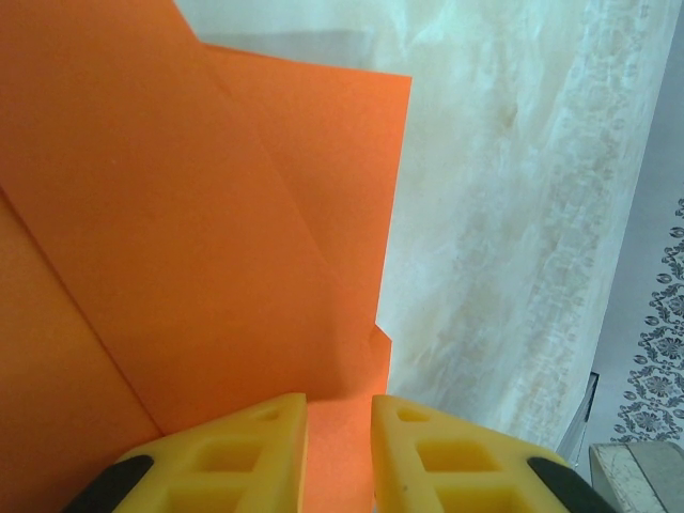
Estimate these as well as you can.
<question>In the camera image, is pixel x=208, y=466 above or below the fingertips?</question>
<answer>Below.</answer>
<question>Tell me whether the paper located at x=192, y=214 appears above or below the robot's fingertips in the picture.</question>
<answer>Above.</answer>
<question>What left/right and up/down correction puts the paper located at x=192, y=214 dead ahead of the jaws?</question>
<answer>Left by 0.023 m, up by 0.049 m.</answer>
